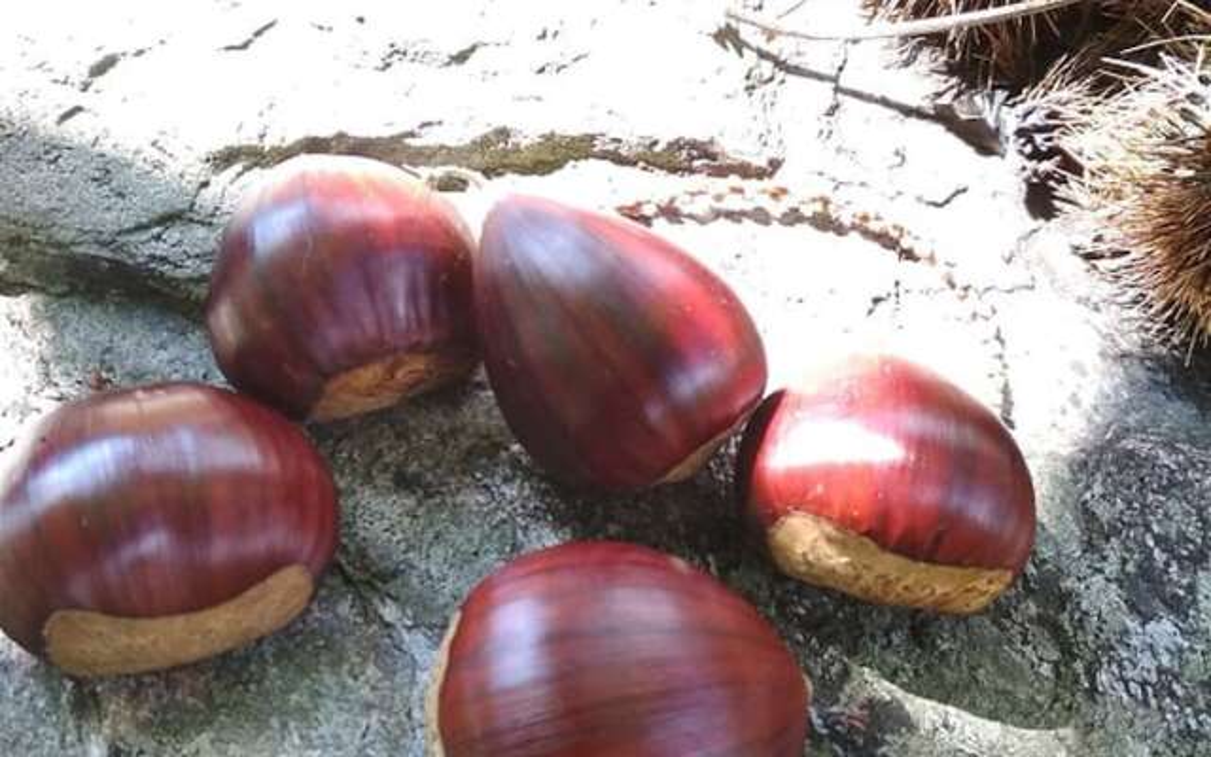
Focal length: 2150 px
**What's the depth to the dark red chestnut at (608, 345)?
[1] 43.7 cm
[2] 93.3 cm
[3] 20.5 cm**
[3]

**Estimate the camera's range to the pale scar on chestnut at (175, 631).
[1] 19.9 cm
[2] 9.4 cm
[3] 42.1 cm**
[1]

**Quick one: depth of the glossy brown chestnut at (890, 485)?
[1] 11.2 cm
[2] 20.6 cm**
[2]

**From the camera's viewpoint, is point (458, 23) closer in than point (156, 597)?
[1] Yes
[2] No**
[2]

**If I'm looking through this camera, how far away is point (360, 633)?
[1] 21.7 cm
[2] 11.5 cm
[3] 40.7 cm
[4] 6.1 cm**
[1]

